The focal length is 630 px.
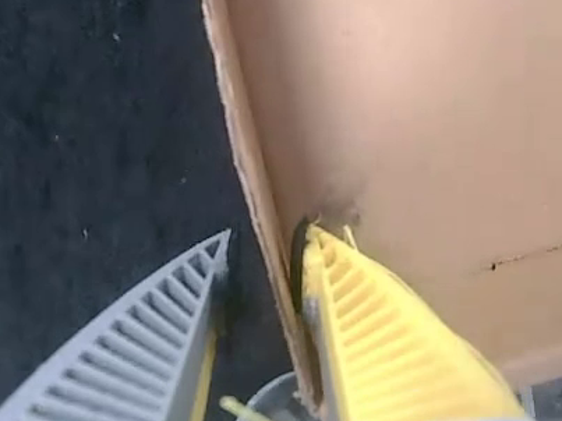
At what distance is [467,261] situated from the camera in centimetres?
15.3

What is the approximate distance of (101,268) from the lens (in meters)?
0.157

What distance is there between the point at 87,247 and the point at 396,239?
0.244 feet

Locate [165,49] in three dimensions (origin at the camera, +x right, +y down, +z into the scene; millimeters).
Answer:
(-28, -39, 154)

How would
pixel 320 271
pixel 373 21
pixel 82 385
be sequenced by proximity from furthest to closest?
pixel 373 21, pixel 320 271, pixel 82 385

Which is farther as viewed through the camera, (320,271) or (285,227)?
(285,227)

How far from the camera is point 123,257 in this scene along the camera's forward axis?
0.516 ft

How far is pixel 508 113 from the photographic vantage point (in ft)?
0.493

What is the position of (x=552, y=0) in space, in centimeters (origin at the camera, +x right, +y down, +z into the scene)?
(6.5, -5.0, 14.8)

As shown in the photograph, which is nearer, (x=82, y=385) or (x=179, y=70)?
(x=82, y=385)

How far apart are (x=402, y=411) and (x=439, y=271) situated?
6.9cm

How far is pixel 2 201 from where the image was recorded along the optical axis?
6.12 inches

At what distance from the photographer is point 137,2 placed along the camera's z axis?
153 mm

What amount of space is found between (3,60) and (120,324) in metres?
0.084

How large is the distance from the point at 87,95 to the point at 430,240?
0.090m

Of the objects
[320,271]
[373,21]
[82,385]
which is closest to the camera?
[82,385]

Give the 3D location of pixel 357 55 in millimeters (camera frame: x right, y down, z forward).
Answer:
(18, -37, 150)

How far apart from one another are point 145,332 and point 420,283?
0.073 m

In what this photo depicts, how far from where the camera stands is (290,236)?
0.493 ft

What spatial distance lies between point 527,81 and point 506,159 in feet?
0.064

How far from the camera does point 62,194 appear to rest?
156mm

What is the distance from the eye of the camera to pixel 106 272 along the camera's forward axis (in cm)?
15.7

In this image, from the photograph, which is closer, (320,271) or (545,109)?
(320,271)
